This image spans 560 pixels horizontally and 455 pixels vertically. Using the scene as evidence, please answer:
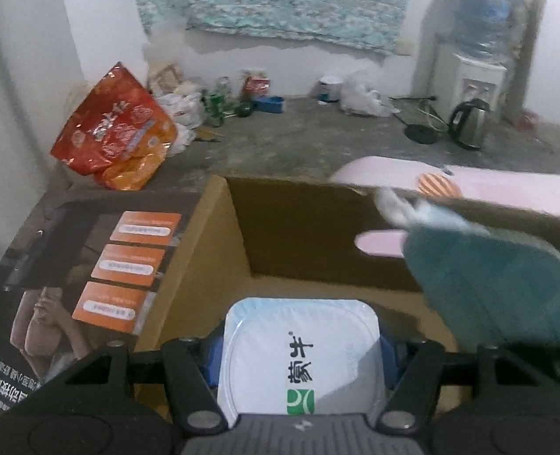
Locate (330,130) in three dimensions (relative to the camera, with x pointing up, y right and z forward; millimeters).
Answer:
(431, 219, 1405)

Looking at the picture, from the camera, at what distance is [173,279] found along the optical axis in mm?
177

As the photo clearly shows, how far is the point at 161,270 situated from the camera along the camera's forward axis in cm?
37.9

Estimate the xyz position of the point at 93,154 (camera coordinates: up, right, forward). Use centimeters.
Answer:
(27.4, -68.0, 104.7)

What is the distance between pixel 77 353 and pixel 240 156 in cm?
109.3

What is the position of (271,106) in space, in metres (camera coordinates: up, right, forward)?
(0.591, -0.045, 1.546)

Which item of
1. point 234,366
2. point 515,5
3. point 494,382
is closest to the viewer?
point 494,382

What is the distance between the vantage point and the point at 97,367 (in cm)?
7.9

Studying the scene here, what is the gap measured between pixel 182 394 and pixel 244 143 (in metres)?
1.369

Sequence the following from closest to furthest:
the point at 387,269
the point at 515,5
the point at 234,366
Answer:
the point at 234,366, the point at 387,269, the point at 515,5

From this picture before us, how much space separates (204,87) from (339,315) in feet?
5.337

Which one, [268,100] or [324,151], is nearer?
[324,151]

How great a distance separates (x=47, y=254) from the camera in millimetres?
414

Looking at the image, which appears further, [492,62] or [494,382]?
[492,62]

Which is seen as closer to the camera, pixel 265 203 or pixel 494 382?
pixel 494 382

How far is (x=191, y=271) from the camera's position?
19.0 centimetres

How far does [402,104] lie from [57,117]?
1.604 metres

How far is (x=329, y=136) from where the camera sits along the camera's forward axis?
4.495 feet

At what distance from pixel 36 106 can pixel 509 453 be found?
1.434 m

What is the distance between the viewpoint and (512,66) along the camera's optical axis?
1.223m

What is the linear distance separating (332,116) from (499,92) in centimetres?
87.6

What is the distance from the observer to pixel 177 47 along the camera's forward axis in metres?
1.429

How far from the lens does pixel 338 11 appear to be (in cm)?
129.1
